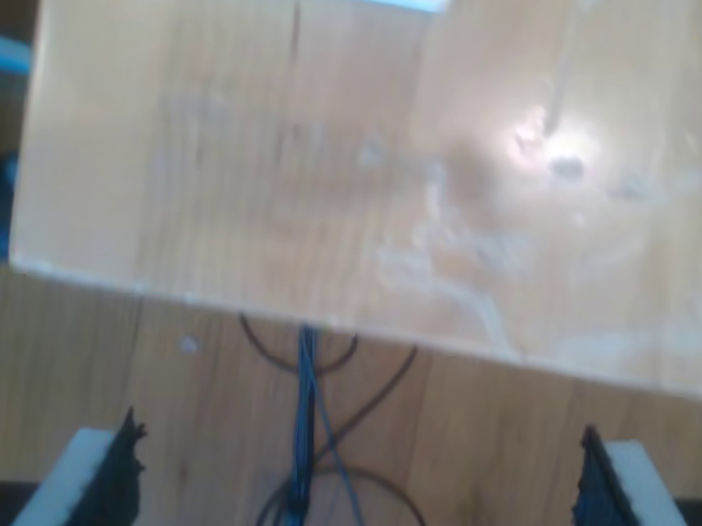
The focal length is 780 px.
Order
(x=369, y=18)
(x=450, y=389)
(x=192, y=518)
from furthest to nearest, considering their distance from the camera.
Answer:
1. (x=192, y=518)
2. (x=450, y=389)
3. (x=369, y=18)

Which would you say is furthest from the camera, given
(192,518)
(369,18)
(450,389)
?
(192,518)

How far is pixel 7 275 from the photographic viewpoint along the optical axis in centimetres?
112.1

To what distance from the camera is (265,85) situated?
26.3 cm

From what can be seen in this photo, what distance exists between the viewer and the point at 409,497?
1.12 metres

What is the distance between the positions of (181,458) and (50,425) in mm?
198

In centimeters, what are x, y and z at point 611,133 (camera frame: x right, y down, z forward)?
(8.9, -4.5, 26.8)

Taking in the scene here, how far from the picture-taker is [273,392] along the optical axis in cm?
113.8

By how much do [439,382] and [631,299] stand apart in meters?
0.83

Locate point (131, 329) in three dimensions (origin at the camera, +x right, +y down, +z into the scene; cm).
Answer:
(-31.4, 9.6, 113.3)

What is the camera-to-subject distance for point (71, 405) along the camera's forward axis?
116.0 centimetres

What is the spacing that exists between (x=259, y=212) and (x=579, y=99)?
0.381ft

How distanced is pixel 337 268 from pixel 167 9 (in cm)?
10.3

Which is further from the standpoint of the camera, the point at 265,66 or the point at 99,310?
the point at 99,310

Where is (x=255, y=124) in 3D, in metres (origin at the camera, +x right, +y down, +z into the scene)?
(-0.032, -0.047, 0.265)

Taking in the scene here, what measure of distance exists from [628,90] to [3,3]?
97.4cm

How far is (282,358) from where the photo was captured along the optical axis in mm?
1128

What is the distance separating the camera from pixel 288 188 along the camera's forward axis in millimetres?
269

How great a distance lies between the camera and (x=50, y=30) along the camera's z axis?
0.26m

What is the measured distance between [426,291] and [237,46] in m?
0.10

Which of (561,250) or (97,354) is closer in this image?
(561,250)

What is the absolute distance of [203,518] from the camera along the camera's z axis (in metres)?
1.18
